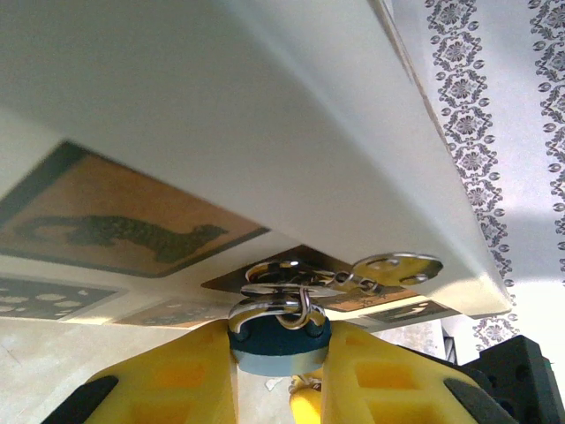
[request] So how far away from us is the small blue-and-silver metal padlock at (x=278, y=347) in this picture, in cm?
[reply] Looks like 7.8 centimetres.
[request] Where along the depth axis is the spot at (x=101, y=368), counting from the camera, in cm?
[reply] 13.1 centimetres from the camera.
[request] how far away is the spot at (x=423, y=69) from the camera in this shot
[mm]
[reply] 588 millimetres or so.
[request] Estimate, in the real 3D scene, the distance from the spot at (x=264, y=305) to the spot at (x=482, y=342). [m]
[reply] Around 0.676 metres.
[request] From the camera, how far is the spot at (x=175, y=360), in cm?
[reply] 7.1 centimetres from the camera.
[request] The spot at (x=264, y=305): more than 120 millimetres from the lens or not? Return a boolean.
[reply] False
